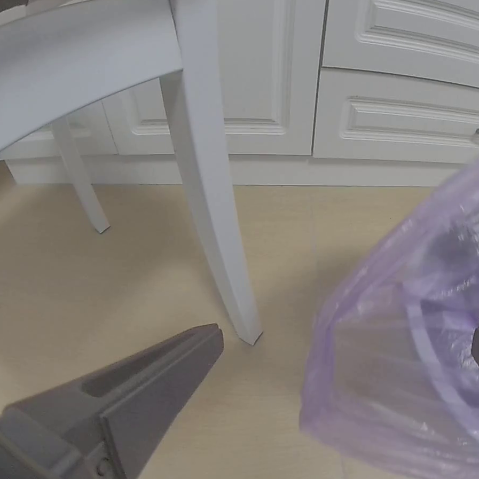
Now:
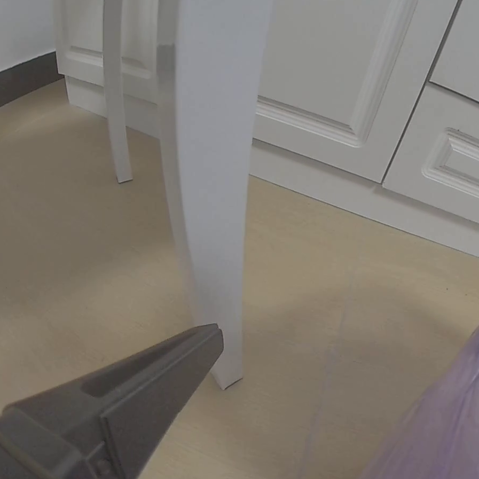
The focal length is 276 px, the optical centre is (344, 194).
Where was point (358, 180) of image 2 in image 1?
[293, 158]
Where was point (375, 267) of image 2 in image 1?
[329, 220]
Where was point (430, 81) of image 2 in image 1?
[323, 66]
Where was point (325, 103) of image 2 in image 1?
[247, 108]
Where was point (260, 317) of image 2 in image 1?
[257, 287]
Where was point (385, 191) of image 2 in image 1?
[317, 160]
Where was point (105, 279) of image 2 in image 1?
[128, 309]
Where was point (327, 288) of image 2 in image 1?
[298, 248]
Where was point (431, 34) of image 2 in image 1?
[312, 31]
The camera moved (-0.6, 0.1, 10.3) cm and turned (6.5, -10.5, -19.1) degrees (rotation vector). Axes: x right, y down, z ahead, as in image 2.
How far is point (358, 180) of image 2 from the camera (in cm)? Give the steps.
Same point in image 1: (293, 158)
Lens distortion: small
Without the rotation = (293, 158) rotated by (-6.5, 10.5, 19.1) degrees = (353, 183)
Shift in x = 353 - 358 = -5 px, too small to triangulate
Depth ≈ 45.9 cm
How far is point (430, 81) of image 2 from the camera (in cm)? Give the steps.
Same point in image 1: (323, 66)
Lens distortion: too large to triangulate
Depth ≈ 34.0 cm
